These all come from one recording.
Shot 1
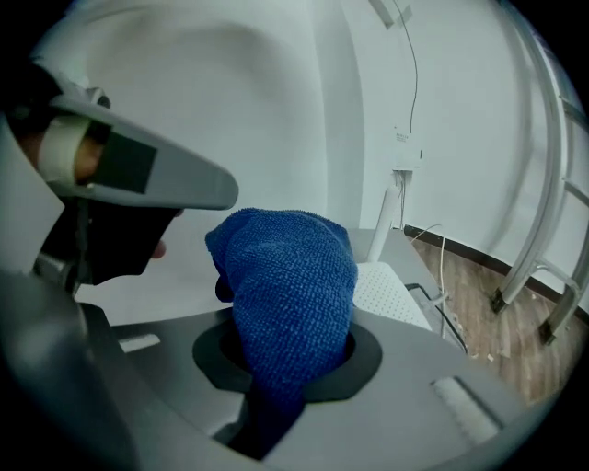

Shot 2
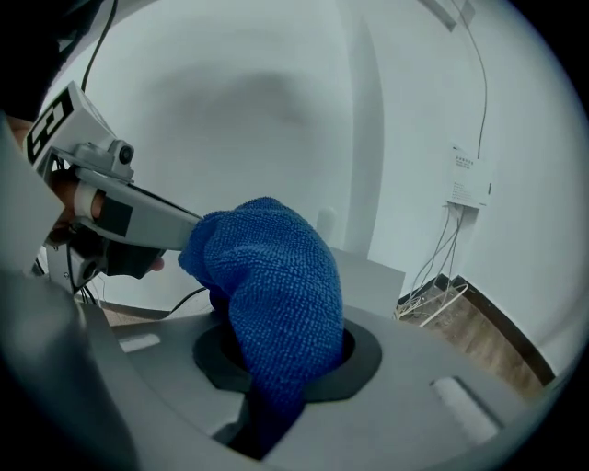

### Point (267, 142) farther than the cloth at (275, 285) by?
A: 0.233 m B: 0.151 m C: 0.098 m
A

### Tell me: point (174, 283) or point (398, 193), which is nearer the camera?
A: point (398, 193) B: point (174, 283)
A

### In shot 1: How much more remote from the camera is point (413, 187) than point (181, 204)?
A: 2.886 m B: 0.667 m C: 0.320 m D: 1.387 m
B

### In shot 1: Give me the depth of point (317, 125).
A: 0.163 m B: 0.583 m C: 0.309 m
C

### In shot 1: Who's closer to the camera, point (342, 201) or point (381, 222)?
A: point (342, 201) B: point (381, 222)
B

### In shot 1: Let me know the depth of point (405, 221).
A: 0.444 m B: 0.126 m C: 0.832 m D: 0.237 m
C

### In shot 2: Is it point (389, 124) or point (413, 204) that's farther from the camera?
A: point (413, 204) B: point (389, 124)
A

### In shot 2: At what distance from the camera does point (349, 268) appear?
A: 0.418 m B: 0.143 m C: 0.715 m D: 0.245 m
D

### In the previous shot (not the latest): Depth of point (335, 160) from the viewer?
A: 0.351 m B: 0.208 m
A

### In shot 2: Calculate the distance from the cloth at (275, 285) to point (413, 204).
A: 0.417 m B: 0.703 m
A

